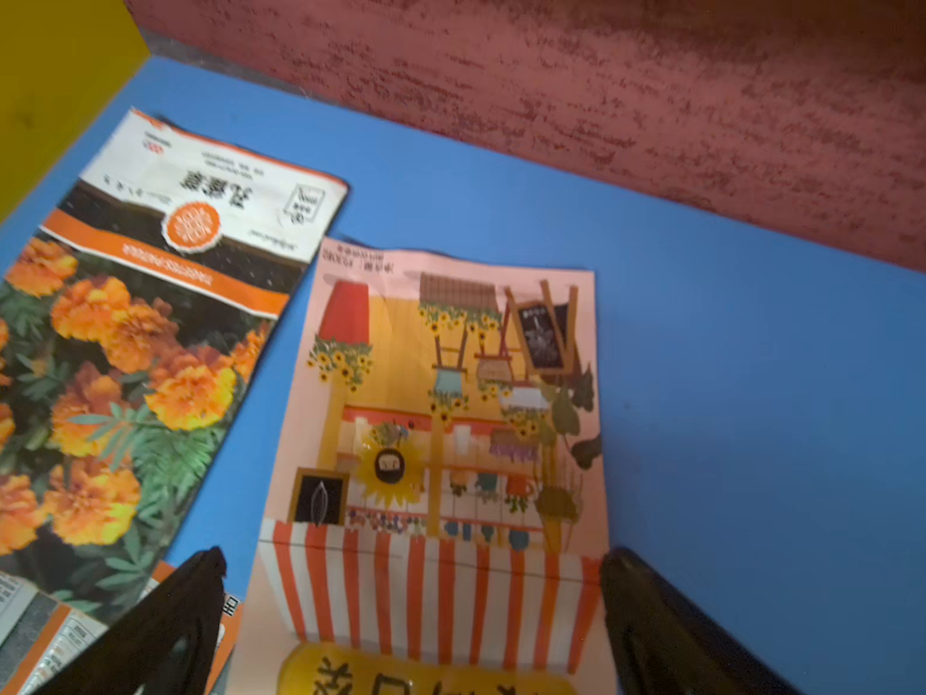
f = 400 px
The TCP must translate sideways to align with the marigold bag seen at (121, 368), by 0.11 metres to the left.
To line the gripper up with the pink seed bag seen at (435, 401), it needs to move 0.01 metres to the right.
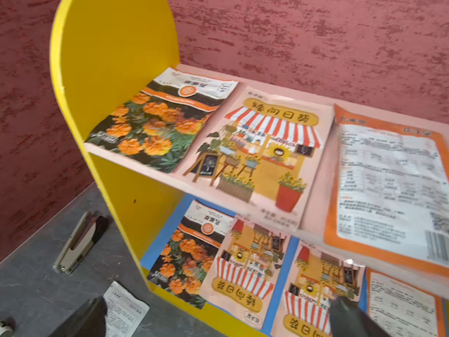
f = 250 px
The TCP must translate sideways to align with the orange-edged bag seen at (402, 191), by 0.16 metres to the right.
